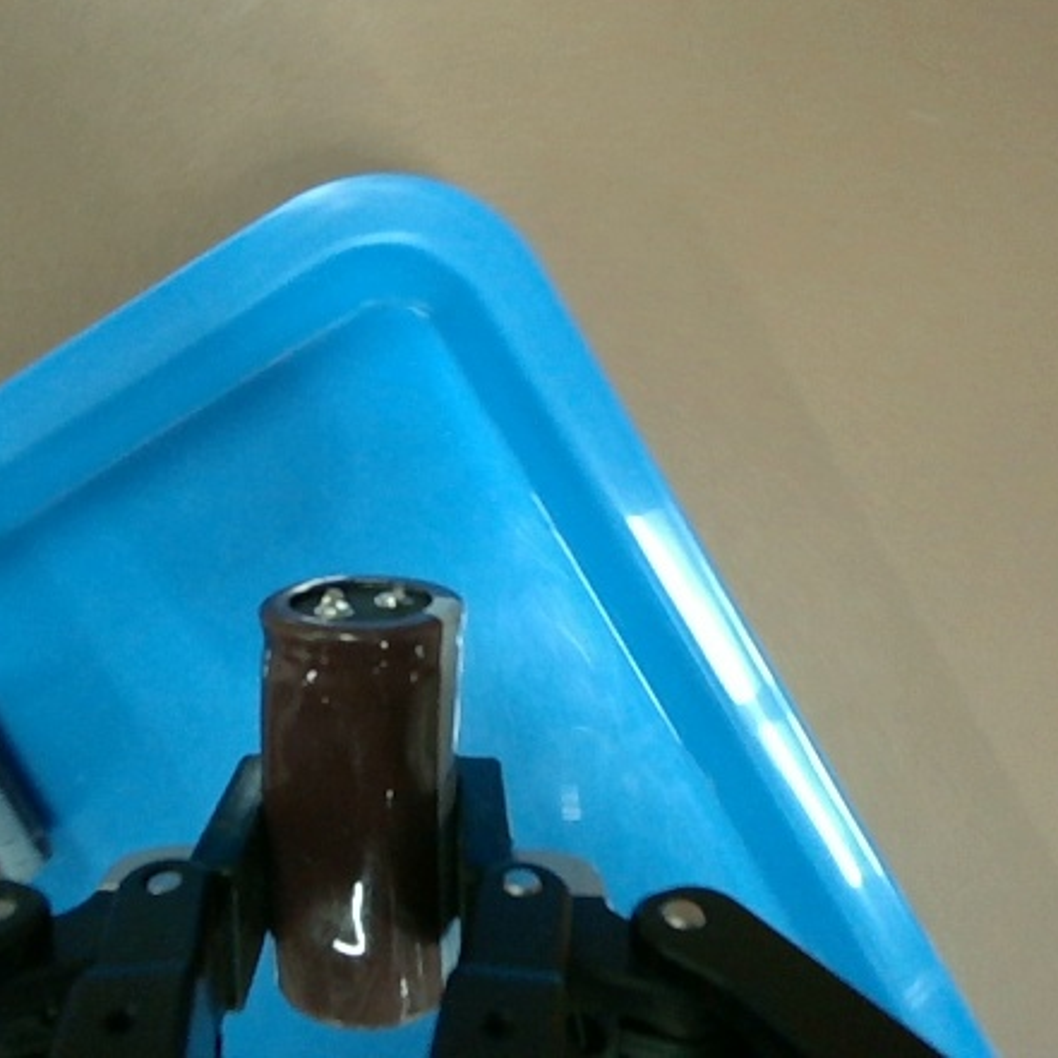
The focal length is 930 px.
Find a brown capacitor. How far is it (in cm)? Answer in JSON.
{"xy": [361, 660], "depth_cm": 12.2}
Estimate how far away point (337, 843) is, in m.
0.125
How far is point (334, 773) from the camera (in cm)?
12.4
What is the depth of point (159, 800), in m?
0.232
